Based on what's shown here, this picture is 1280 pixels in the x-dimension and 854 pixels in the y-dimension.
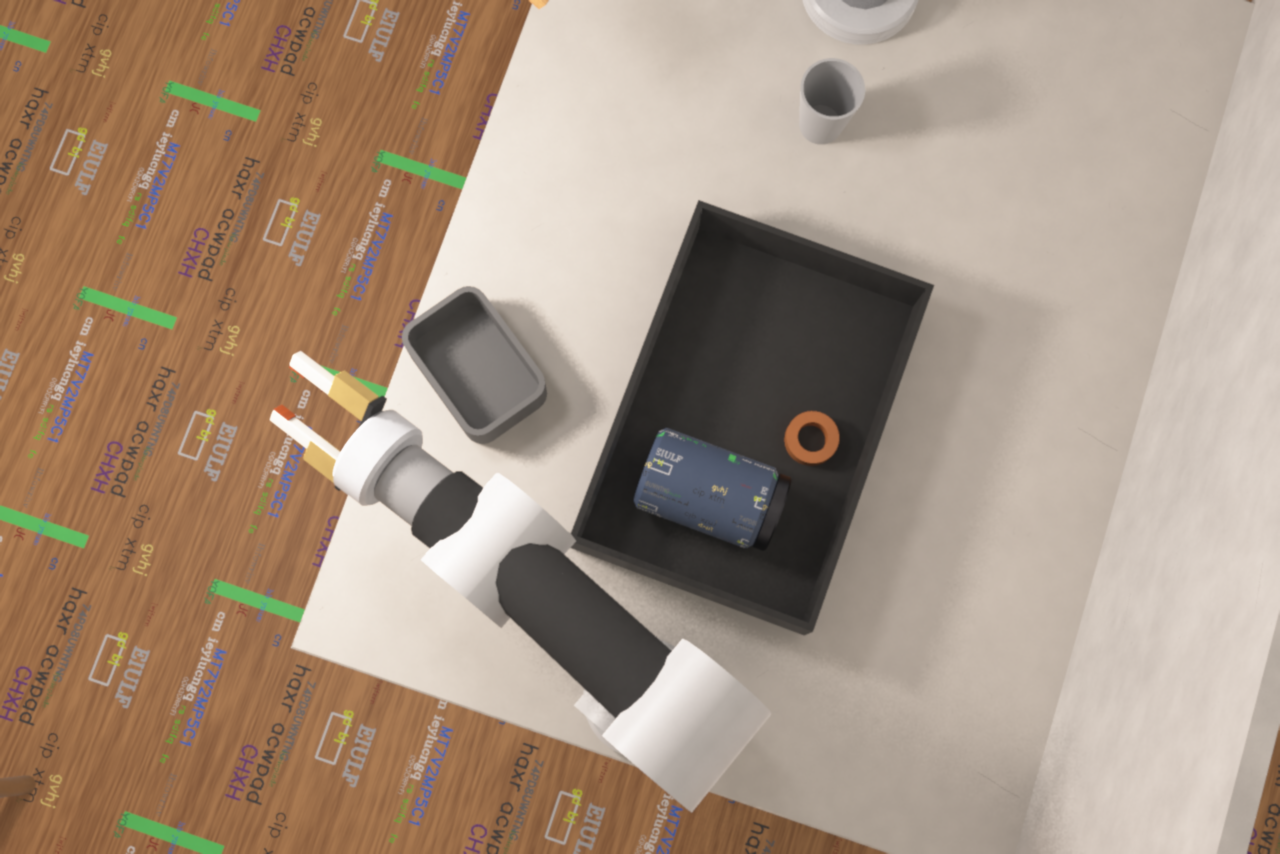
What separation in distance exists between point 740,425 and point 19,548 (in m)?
1.330

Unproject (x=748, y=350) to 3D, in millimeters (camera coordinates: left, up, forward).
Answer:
(-116, 82, 1671)

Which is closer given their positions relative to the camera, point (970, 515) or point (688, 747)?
point (688, 747)

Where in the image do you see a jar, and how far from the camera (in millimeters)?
[712,490], 1554 millimeters

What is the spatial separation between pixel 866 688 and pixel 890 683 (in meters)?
0.025

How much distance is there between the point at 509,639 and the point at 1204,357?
2.445ft

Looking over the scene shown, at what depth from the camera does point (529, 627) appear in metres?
1.297

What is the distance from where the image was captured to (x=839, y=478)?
64.83 inches

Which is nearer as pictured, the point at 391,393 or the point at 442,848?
the point at 391,393

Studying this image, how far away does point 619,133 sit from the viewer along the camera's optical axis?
1.716 m

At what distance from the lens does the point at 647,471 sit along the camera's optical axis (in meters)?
1.560

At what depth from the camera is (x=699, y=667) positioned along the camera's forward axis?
120.7 centimetres

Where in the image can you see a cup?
(829, 97)

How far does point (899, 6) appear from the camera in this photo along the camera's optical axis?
171.0 cm

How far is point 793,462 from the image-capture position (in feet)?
5.411

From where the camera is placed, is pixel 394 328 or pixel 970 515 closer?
pixel 970 515

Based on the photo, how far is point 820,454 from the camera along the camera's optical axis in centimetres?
163.2

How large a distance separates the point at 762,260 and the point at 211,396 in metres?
1.134

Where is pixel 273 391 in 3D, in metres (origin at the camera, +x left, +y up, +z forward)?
(0.581, 0.056, 2.473)
